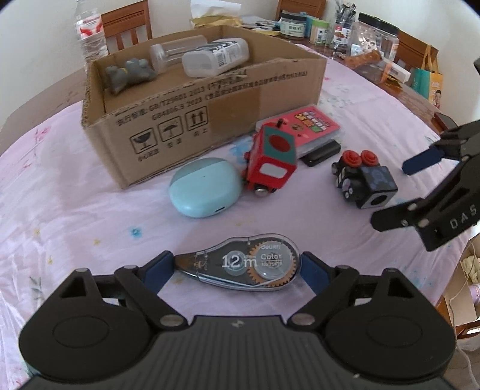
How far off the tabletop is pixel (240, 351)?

approx. 9.3 cm

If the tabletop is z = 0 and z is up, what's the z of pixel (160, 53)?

approx. 4.9 cm

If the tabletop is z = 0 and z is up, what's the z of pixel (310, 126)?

approx. 1.9 cm

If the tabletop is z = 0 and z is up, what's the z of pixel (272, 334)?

approx. 8.9 cm

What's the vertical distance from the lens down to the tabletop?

approx. 15.2 cm

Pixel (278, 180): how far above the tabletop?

approx. 2.8 cm

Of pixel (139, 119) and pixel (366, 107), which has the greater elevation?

pixel (139, 119)

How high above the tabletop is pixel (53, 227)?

approx. 0.0 cm

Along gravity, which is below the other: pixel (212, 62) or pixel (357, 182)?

pixel (357, 182)

